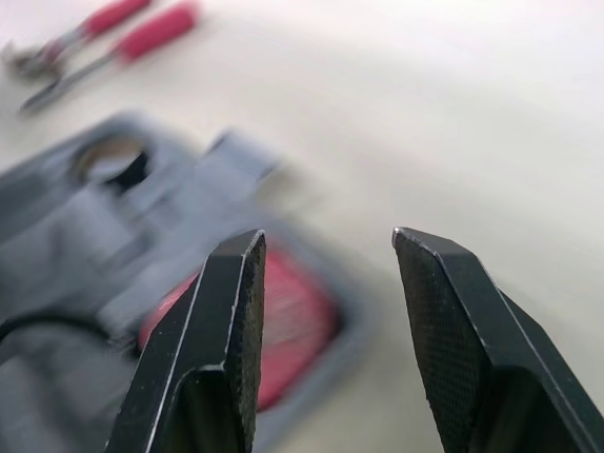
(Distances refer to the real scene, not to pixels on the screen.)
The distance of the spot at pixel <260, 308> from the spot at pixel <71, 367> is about 12.5 centimetres.
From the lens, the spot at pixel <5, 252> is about 20.9 centimetres away.
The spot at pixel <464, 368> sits 6.3 centimetres from the camera.
